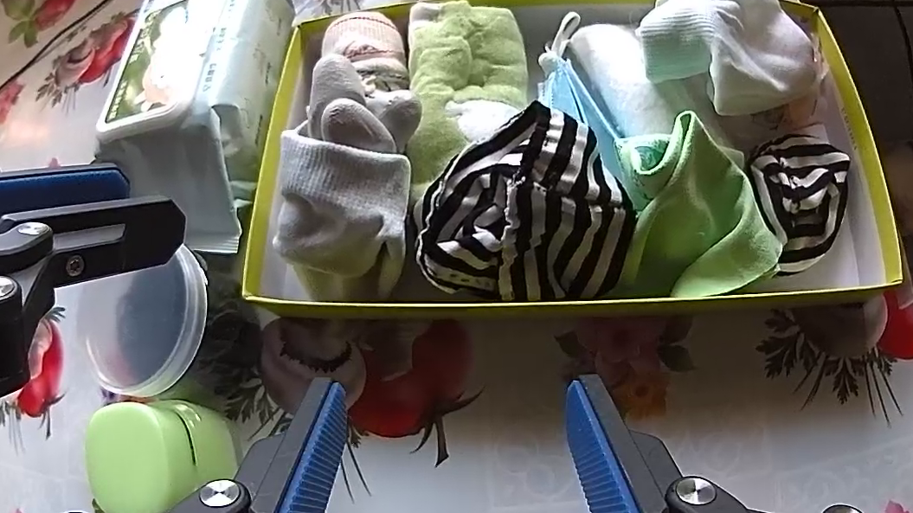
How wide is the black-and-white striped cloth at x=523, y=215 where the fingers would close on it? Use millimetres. Roughly 76 mm.
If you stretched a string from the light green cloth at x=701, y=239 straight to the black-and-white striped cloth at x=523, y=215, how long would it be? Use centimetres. My estimate is 7.2 cm.
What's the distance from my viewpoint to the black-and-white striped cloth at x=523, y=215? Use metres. Depth: 0.185 m.
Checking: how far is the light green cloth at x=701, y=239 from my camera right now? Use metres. It's about 0.191 m away.
